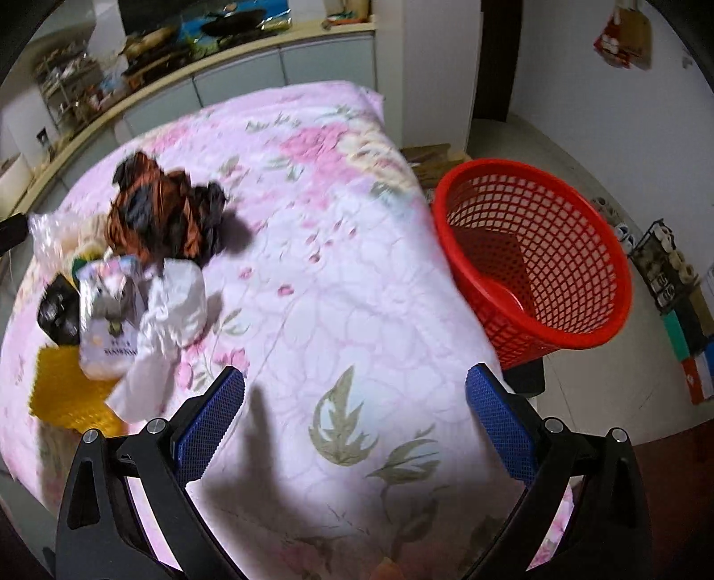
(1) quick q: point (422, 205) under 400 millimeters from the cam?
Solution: Yes.
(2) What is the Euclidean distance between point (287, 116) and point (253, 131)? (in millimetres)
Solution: 49
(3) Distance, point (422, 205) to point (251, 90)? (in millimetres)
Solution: 1092
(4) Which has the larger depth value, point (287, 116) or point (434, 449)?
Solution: point (287, 116)
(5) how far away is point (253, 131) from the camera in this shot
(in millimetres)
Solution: 273
